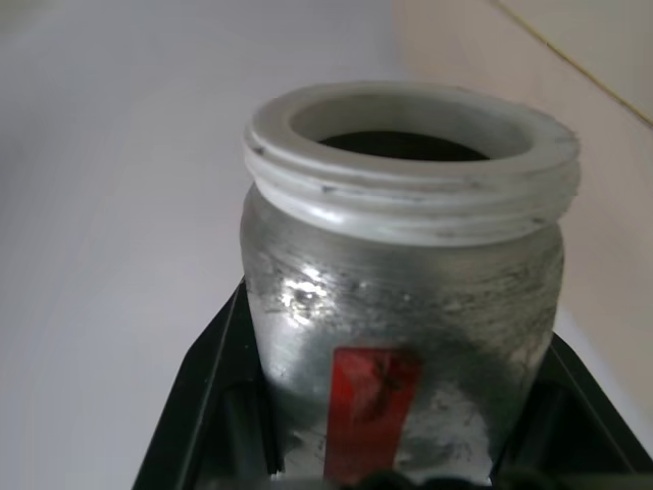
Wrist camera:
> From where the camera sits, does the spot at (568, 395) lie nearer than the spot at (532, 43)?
yes
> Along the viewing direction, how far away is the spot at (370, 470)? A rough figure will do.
roughly 6 cm
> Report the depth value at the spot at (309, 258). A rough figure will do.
roughly 5 cm
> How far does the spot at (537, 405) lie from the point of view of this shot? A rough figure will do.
roughly 6 cm
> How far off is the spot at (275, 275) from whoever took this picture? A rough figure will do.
roughly 6 cm
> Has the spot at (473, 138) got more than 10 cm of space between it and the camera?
no
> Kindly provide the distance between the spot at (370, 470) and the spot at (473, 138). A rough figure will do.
roughly 5 cm
